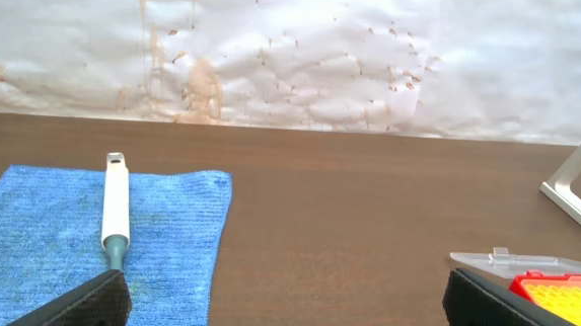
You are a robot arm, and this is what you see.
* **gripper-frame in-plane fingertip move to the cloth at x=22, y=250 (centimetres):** 26.0 to the left, 13.6 down
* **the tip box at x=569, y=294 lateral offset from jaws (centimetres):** 21.7 to the right
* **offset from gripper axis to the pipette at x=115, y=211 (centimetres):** 17.9 to the left, 11.0 down
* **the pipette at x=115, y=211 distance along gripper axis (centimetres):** 19.4
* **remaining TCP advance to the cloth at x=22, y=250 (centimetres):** 15.9
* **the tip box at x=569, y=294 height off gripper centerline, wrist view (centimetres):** 12.6 down
